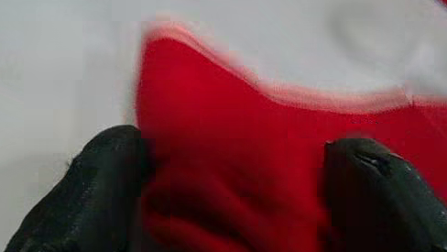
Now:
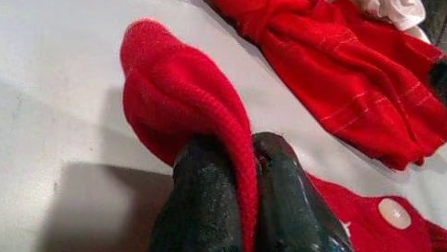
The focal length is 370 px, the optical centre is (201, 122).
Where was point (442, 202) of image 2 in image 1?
out of view
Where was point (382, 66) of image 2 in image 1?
out of view
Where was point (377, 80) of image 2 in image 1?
out of view
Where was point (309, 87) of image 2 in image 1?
out of view
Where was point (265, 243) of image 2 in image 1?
on the gripper
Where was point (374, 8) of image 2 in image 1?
out of view
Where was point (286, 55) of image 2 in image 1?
out of view
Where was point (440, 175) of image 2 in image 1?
out of view
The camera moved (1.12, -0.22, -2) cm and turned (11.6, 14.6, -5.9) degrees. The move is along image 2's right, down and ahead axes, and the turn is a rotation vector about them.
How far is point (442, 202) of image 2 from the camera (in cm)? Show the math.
Same point in image 1: out of view, so can't triangulate
Estimated depth ≈ 32.5 cm
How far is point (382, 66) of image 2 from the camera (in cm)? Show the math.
Same point in image 1: out of view, so can't triangulate
Estimated depth ≈ 35.4 cm
